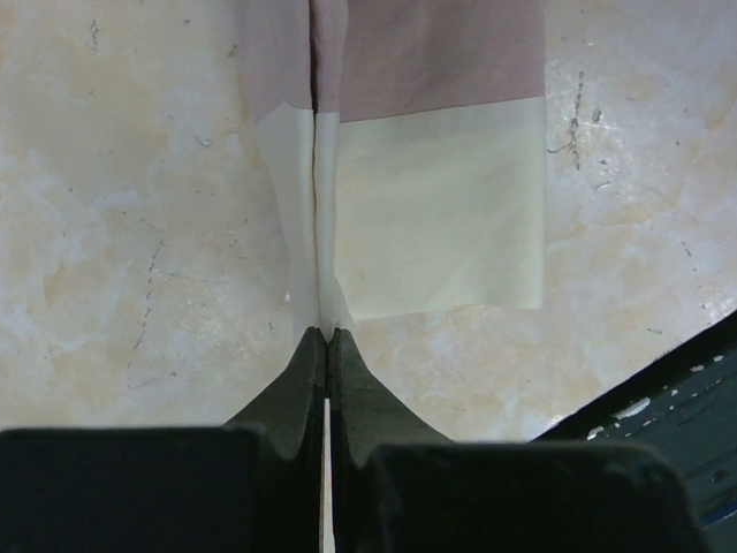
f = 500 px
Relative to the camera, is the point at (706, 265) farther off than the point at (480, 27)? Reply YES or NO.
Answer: YES
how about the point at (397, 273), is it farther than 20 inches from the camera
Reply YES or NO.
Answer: NO
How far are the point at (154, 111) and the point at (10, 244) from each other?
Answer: approx. 3.3 inches
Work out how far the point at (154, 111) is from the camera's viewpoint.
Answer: approx. 6.9 inches
